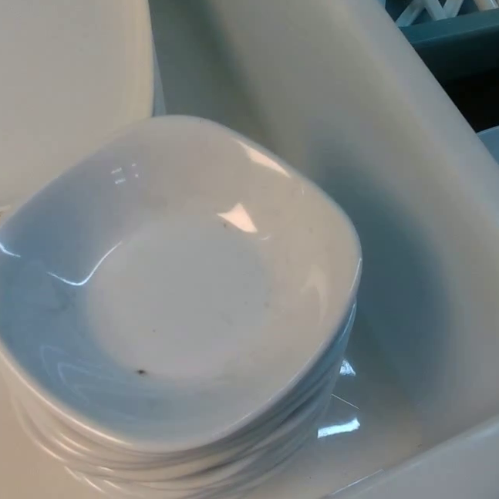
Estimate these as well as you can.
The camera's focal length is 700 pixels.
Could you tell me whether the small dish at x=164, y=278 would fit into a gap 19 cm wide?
yes
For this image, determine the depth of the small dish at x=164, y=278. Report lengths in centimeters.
Maybe 26.9 cm.
